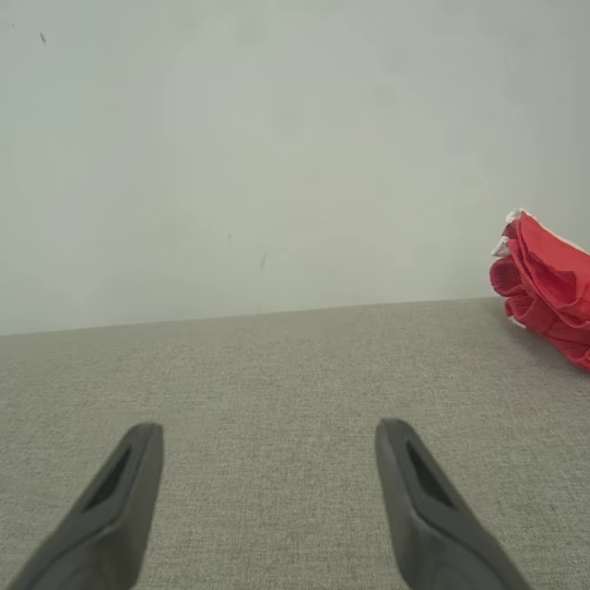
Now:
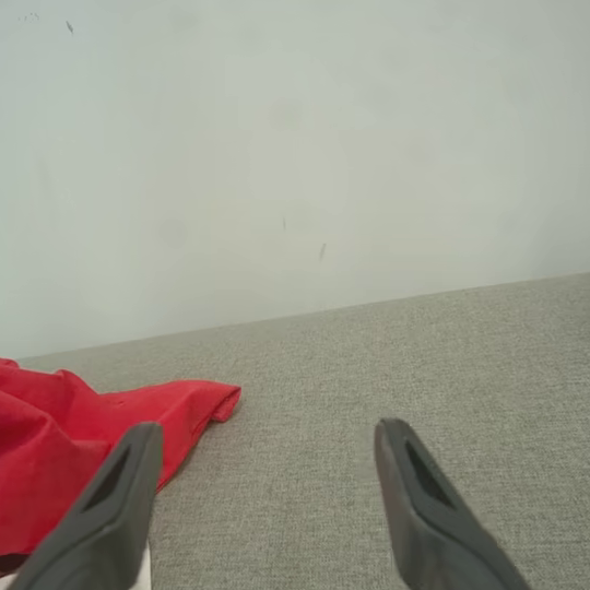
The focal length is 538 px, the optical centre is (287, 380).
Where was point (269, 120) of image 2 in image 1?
[220, 142]
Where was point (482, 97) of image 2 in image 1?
[406, 142]
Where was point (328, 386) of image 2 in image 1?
[249, 371]
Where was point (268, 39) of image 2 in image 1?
[224, 72]
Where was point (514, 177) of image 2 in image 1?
[430, 212]
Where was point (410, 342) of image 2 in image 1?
[323, 341]
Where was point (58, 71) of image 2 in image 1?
[29, 77]
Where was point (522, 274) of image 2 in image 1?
[435, 298]
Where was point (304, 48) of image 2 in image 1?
[255, 83]
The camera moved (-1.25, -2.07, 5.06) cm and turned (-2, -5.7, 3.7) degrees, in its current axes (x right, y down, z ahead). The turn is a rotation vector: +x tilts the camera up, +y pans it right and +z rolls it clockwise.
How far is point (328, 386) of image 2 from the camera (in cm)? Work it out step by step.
Same point in image 1: (249, 371)
Lens distortion: small
With the camera's turn undone = (249, 371) rotated by (2, 5.7, -3.7) degrees = (301, 353)
Disparity in y = 353 − 386 = -33 px
Pixels from centre = 353 − 380 = -27 px
Depth = (focal length × move down − pixels from centre × move ahead) / disparity = (538 × (-2.07) − (-27) × 5.06) / (-33) = (-1113.66 − (-136.62)) / (-33) = -977.04 / (-33) = 29.6 cm
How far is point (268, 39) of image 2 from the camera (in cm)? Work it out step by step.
Same point in image 1: (224, 72)
Lens distortion: small
With the camera's turn undone = (224, 72) rotated by (2, 5.7, -3.7) degrees = (256, 52)
Disparity in y = 52 − 39 = 13 px
Pixels from centre = 52 − 380 = -328 px
Depth = (focal length × move down − pixels from centre × move ahead) / disparity = (538 × (-2.07) − (-328) × 5.06) / 13 = (-1113.66 − (-1659.68)) / 13 = 546.02 / 13 = 42.0 cm
